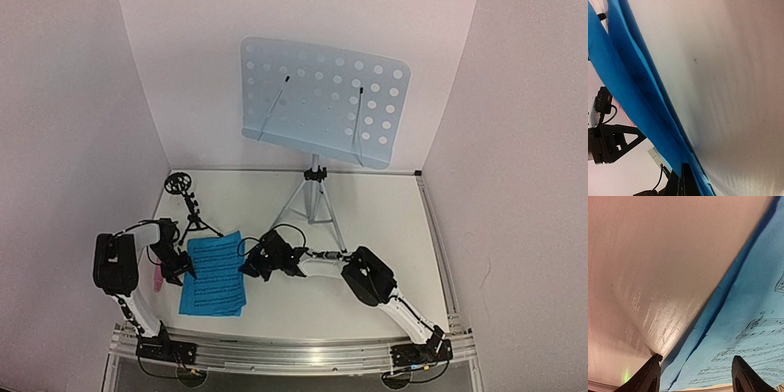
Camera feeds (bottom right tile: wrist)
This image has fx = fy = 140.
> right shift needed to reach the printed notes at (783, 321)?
yes
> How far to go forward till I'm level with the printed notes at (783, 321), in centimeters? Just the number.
1.0
